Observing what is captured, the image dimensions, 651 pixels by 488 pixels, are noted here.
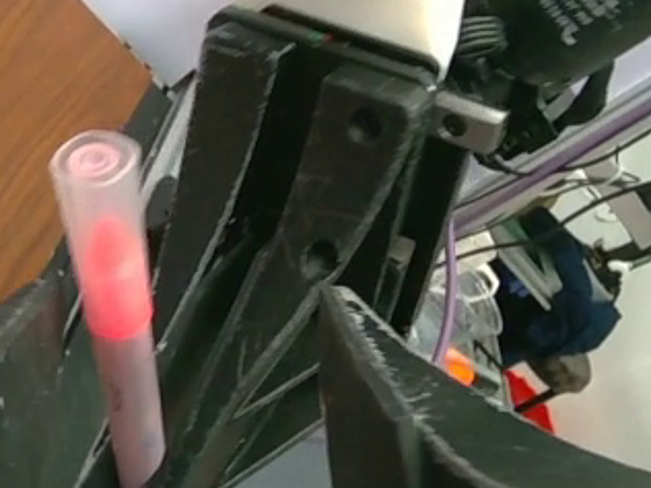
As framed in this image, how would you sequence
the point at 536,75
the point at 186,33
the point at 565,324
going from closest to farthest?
the point at 536,75, the point at 186,33, the point at 565,324

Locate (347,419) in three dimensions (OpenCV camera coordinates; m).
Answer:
(0.002, 0.022, 0.105)

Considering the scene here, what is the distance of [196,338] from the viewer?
0.642 ft

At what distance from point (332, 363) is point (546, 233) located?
4.726 feet

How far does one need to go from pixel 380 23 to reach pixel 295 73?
0.079ft

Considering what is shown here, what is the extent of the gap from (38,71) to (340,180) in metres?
0.511

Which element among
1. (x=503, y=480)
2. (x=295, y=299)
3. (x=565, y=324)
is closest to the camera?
(x=503, y=480)

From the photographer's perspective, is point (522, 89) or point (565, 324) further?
point (565, 324)

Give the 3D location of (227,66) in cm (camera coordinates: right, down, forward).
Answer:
(-2.4, -4.3, 18.9)

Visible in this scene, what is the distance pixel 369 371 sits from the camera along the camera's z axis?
101 mm

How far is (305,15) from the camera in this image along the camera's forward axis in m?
0.203

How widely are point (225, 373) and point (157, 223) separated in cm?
47.9

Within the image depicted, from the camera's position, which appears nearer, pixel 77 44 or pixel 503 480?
pixel 503 480

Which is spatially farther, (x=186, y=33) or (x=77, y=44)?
(x=186, y=33)

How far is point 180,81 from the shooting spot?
0.830m

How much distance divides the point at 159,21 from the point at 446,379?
76.3 cm

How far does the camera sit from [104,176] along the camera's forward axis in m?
0.119

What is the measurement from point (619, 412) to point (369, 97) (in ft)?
9.713

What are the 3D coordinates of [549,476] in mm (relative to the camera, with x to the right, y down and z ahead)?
(18, 19, 70)

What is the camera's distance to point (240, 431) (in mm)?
203

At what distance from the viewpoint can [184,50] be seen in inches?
32.16

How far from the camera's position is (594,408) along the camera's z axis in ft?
9.818

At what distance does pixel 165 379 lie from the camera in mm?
191
